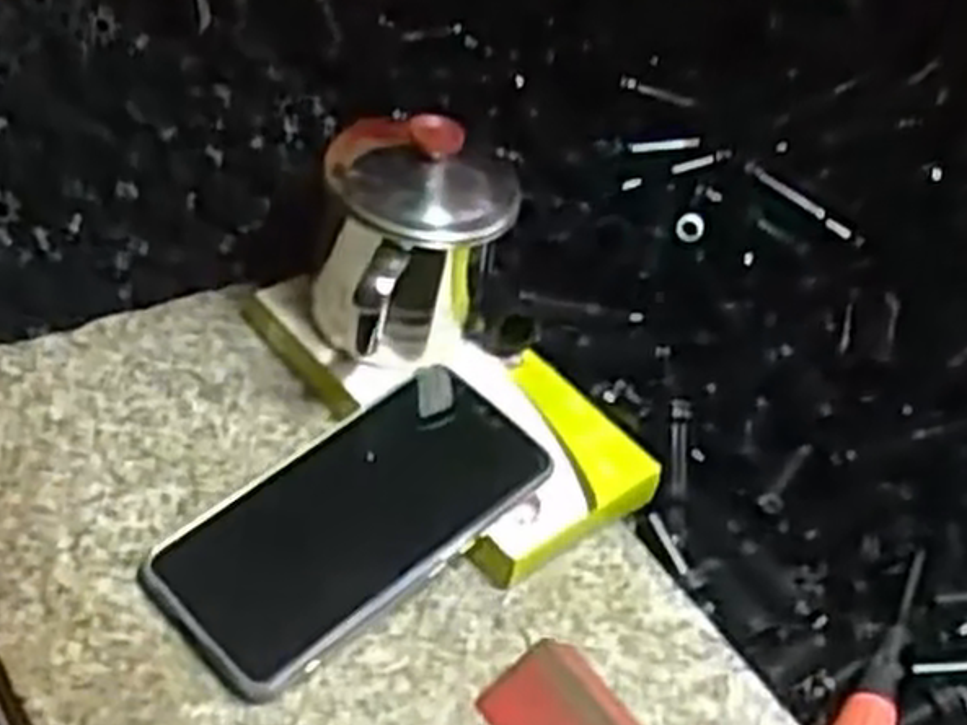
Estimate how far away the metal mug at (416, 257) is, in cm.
53.4
